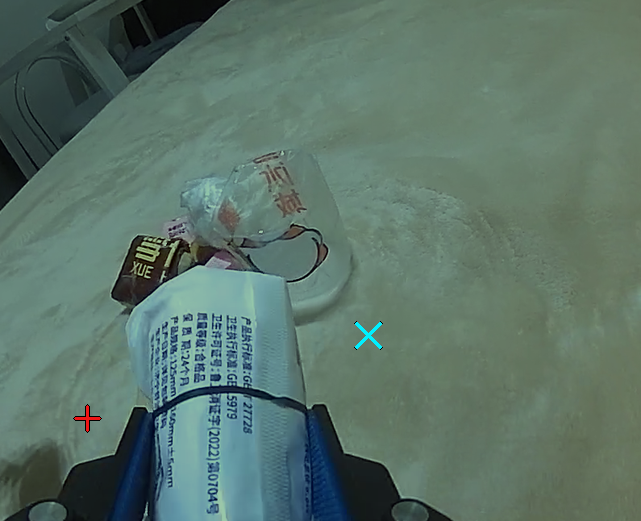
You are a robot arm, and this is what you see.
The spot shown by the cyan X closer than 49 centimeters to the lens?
Yes.
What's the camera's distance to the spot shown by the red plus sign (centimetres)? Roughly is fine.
28 centimeters.
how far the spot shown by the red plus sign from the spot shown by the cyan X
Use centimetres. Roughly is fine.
18 centimeters.
